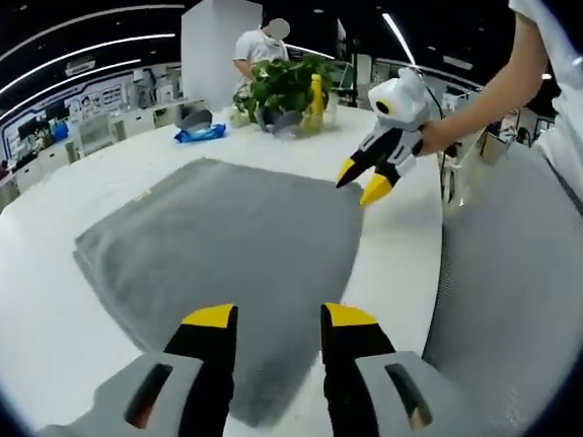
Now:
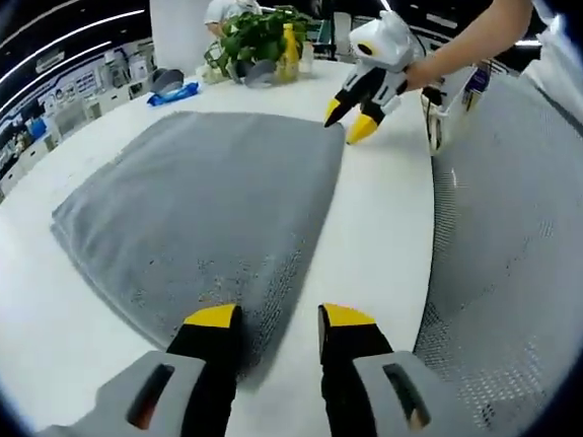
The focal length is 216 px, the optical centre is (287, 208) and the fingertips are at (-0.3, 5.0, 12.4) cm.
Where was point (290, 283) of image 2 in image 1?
[305, 344]
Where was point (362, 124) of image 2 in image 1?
[376, 184]
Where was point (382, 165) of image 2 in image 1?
[395, 237]
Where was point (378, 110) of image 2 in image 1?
[393, 169]
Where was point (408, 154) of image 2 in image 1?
[420, 224]
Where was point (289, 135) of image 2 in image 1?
[312, 201]
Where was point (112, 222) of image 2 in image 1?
[138, 263]
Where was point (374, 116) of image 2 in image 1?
[389, 176]
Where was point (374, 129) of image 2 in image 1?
[388, 190]
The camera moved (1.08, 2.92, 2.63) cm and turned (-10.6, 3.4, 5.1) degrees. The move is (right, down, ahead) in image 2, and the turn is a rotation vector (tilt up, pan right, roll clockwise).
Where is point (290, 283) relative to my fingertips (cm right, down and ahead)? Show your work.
In image 1: (305, 344)
Lens distortion: too large to triangulate
Depth by eye ≈ 13.8 cm
Right of the camera ≈ 0.2 cm
Down from the camera ≈ 5.0 cm
From the fingertips = (right, down, depth) − fingertips = (0.2, 5.0, 13.8) − (-0.3, 5.0, 12.4) = (0.5, 0.0, 1.4) cm
Between the fingers? maybe
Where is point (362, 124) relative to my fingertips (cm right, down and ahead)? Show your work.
In image 1: (376, 184)
Lens distortion: too large to triangulate
Depth by eye ≈ 26.2 cm
Right of the camera ≈ 10.2 cm
Down from the camera ≈ -11.4 cm
From the fingertips = (right, down, depth) − fingertips = (10.2, -11.4, 26.2) − (-0.3, 5.0, 12.4) = (10.5, -16.4, 13.8) cm
Between the fingers? no
